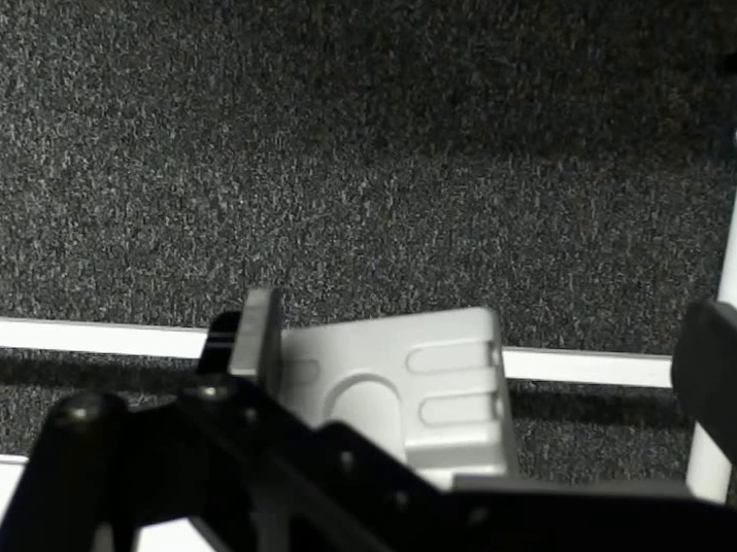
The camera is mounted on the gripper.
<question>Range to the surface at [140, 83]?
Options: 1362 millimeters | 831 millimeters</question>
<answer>831 millimeters</answer>
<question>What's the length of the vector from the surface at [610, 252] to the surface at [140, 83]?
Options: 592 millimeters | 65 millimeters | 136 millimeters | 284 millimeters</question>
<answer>592 millimeters</answer>
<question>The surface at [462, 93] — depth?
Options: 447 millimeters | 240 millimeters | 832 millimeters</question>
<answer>832 millimeters</answer>
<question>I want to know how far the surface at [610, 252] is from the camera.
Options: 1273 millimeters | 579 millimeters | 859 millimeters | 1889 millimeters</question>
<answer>859 millimeters</answer>
